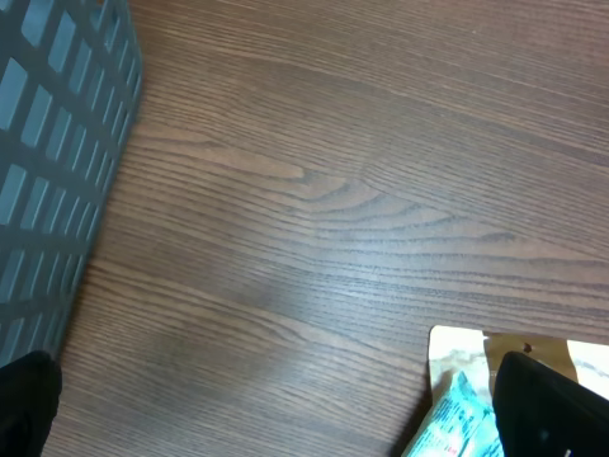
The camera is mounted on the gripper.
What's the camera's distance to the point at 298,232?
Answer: From where the picture was taken, the point at 298,232 is about 34.6cm away.
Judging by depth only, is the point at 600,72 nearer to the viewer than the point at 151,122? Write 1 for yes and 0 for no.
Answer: 0
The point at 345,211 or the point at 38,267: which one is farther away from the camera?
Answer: Between the point at 38,267 and the point at 345,211, the one that lies farther from the camera is the point at 345,211.
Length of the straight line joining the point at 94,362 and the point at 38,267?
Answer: The distance from the point at 94,362 to the point at 38,267 is 12.0cm.
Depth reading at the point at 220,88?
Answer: Seen from the camera, the point at 220,88 lies at a depth of 35.5cm.
